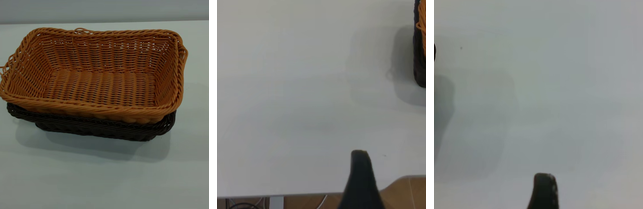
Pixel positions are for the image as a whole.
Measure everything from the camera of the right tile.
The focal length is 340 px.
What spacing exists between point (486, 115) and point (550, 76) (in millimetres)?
125

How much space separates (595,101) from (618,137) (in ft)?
0.225

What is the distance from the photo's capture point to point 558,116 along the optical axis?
0.535m

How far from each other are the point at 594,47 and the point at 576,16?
0.078 metres

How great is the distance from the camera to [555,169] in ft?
1.613

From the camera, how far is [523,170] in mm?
492

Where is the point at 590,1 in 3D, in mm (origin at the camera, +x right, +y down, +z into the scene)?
(97, -194, 660)

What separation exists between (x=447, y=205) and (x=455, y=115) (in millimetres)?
142

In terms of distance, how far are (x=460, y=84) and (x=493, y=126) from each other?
0.101 m

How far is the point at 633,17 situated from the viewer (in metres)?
0.636

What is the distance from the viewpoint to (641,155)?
50.0 centimetres

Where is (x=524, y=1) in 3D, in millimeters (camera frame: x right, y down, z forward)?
(-27, -199, 666)

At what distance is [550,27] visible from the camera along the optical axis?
2.066 ft

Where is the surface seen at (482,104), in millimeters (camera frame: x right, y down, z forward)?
(-91, 0, 550)

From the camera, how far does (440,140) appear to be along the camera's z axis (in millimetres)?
520

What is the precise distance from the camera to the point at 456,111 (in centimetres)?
54.5

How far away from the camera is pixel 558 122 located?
53.0cm

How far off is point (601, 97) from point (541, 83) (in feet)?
0.321
